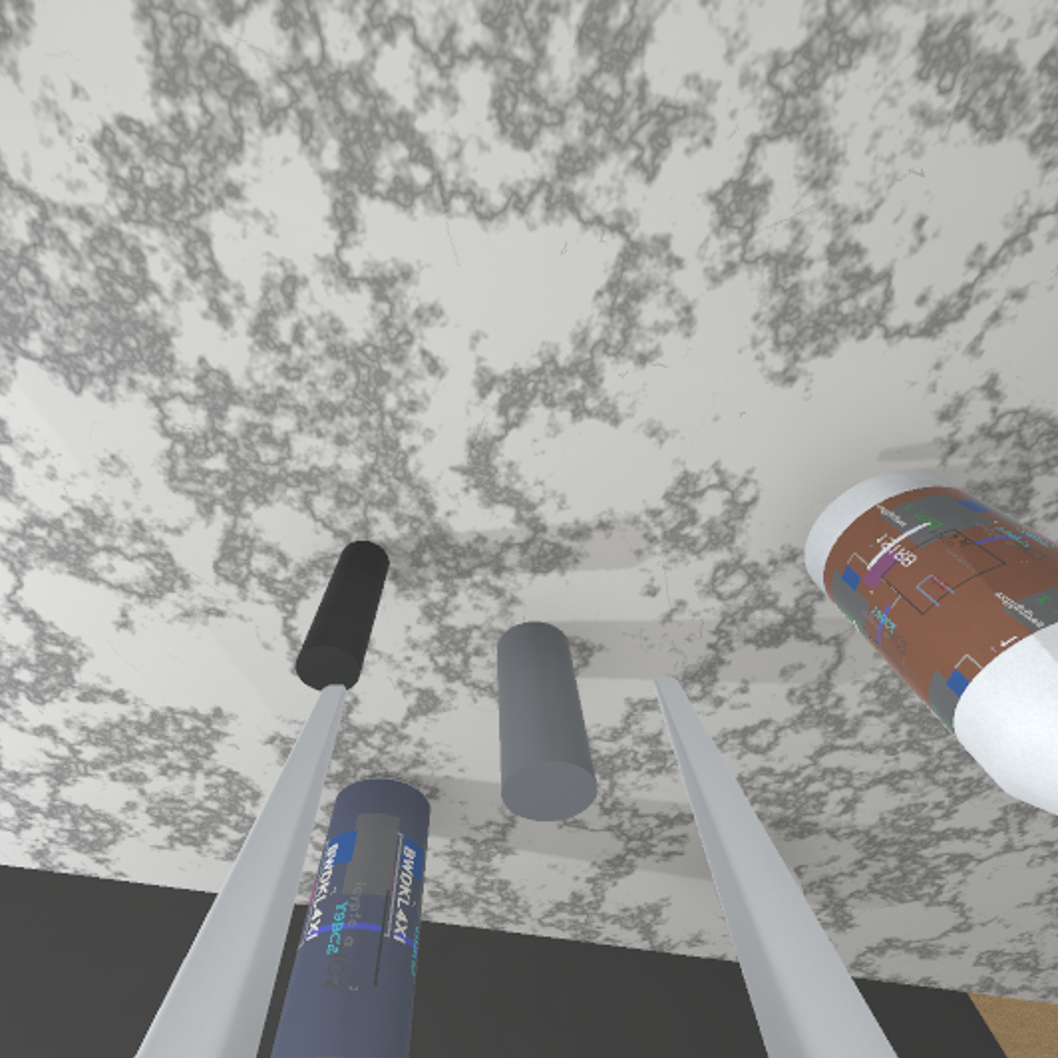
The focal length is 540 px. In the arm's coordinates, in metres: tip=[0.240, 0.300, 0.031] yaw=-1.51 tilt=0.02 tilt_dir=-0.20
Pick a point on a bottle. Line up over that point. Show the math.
Bottle: pixel (1029, 657)
Going straight down, the gripper lands at: (493, 505)
Offset right in the image ≈ 0.134 m
Offset up in the image ≈ -0.002 m
Image right, in the arm's axes = (cos(yaw), sin(yaw)) = (cos(-1.51), sin(-1.51)) = (0.061, -0.998)
Image up, in the arm's axes = (-sin(yaw), cos(yaw)) = (0.998, 0.061)
Move = offset right · image right + offset up · image up = 0.134 · (0.061, -0.998) + (-0.002) · (0.998, 0.061) = (0.006, -0.134) m
Target = tip + move = (0.240, 0.300) + (0.006, -0.134) = (0.246, 0.166) m
Length of the move = √(0.006² + (-0.134)²) = 0.134 m
Lined up already (within 0.02 m)? 0.134 ≥ 0.02, so no
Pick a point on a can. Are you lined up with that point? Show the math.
Can: pixel (358, 937)
Going straight down, the gripper lands at: (493, 505)
Offset right in the image ≈ -0.062 m
Offset up in the image ≈ -0.159 m
Image right, in the arm's axes = (cos(yaw), sin(yaw)) = (cos(-1.51), sin(-1.51)) = (0.061, -0.998)
Image up, in the arm's axes = (-sin(yaw), cos(yaw)) = (0.998, 0.061)
Move = offset right · image right + offset up · image up = -0.062 · (0.061, -0.998) + (-0.159) · (0.998, 0.061) = (-0.162, 0.052) m
Target = tip + move = (0.240, 0.300) + (-0.162, 0.052) = (0.078, 0.352) m
Length of the move = √((-0.162)² + 0.052²) = 0.170 m
Lined up (within 0.02 m)? 0.170 ≥ 0.02, so no
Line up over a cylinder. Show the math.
Cylinder: pixel (345, 619)
Going straight down, the gripper lands at: (493, 505)
Offset right in the image ≈ -0.050 m
Offset up in the image ≈ -0.014 m
Image right, in the arm's axes = (cos(yaw), sin(yaw)) = (cos(-1.51), sin(-1.51)) = (0.061, -0.998)
Image up, in the arm's axes = (-sin(yaw), cos(yaw)) = (0.998, 0.061)
Move = offset right · image right + offset up · image up = -0.050 · (0.061, -0.998) + (-0.014) · (0.998, 0.061) = (-0.017, 0.049) m
Target = tip + move = (0.240, 0.300) + (-0.017, 0.049) = (0.223, 0.349) m
Length of the move = √((-0.017)² + 0.049²) = 0.052 m
Lined up already (within 0.02 m)? 0.052 ≥ 0.02, so no
